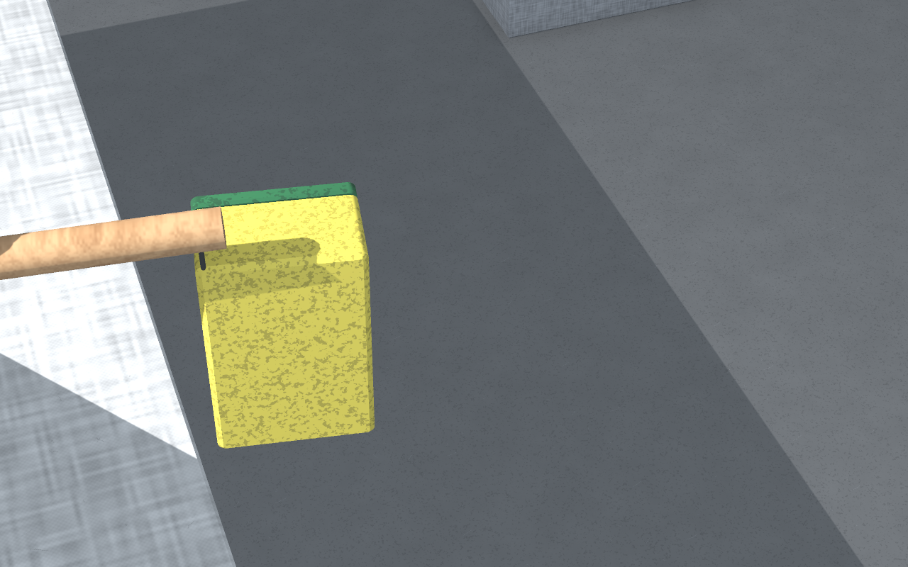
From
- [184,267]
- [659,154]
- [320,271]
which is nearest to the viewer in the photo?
[320,271]

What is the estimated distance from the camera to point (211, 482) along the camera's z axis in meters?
1.917

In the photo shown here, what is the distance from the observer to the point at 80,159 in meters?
1.168

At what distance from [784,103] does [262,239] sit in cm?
205.3

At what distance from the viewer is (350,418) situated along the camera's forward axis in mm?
578

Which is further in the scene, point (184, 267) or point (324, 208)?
point (184, 267)

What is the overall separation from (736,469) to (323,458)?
496 millimetres

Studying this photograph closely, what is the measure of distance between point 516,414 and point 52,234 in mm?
1520

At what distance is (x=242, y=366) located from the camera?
552mm

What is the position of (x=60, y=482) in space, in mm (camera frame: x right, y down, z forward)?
(-229, 116, 941)

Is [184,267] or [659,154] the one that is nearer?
[184,267]

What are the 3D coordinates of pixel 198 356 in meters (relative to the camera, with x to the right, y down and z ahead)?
(-0.328, 0.093, 2.075)

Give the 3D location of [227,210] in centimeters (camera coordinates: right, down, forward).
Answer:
(-7.6, -2.4, 54.4)

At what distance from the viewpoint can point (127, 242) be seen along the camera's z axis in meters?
0.504

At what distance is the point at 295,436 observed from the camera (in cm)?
58.0

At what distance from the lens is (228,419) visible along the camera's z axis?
0.568m

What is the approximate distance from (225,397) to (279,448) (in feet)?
4.631

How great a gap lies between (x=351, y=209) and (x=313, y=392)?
68mm

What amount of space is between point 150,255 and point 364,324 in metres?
0.080

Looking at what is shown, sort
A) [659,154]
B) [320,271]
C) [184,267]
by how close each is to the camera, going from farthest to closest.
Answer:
[659,154] > [184,267] > [320,271]

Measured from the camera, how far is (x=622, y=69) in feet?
8.376

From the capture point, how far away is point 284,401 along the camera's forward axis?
567 millimetres
